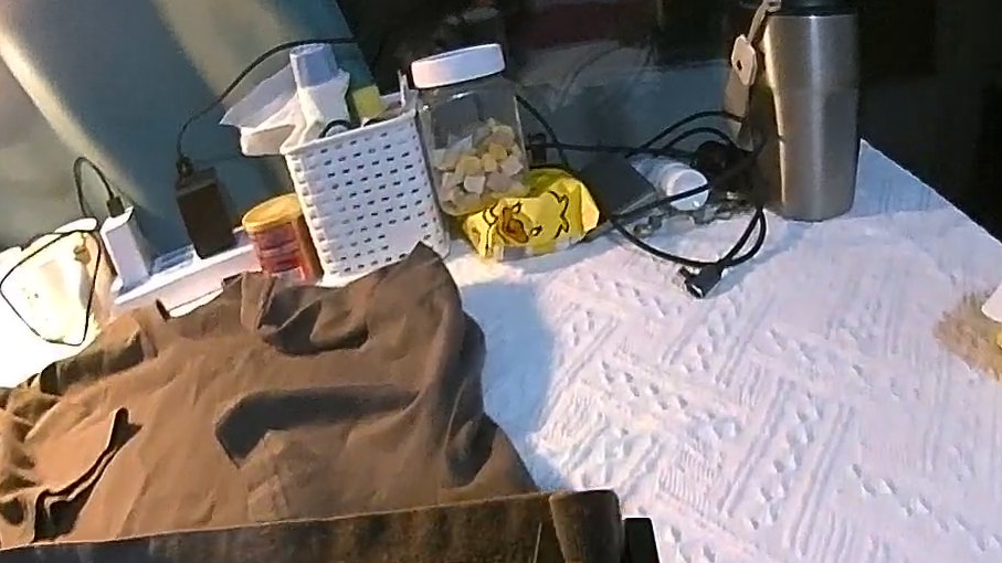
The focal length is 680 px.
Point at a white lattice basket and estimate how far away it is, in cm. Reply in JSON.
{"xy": [364, 188], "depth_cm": 44.9}
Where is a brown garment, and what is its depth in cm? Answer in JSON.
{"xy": [277, 402], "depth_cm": 34.3}
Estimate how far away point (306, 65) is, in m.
0.43
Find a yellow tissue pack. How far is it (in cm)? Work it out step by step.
Location: (535, 223)
Edge pixels: (481, 256), (584, 186)
Apparent size = sqrt((584 - 481)**2 + (256 - 186)**2) = 125 px
Real size ~ 8.6 cm
Distance = focal length * real size / apparent size = 680 * 8.6 / 125 = 46.8 cm
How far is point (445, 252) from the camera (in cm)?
49.6
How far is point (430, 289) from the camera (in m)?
0.39
